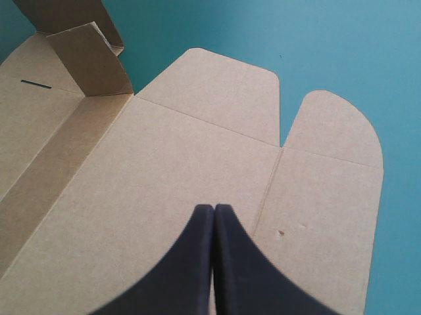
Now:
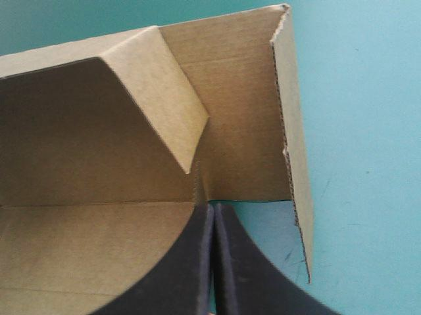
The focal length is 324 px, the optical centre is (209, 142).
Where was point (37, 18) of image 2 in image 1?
out of view
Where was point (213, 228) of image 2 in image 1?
on the gripper
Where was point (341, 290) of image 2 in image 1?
hidden
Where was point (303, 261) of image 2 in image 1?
hidden
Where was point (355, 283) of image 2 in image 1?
hidden
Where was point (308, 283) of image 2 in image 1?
hidden
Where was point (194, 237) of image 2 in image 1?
on the gripper
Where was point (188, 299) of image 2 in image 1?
on the gripper
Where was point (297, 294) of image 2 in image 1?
on the gripper
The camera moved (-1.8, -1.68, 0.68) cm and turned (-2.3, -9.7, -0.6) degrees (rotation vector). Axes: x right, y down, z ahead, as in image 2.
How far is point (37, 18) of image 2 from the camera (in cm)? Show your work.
Same point in image 1: out of view, so can't triangulate
Depth by eye ≈ 65.8 cm
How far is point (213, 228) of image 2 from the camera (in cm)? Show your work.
Same point in image 1: it moves with the camera, so can't triangulate
Depth by eye ≈ 10.0 cm
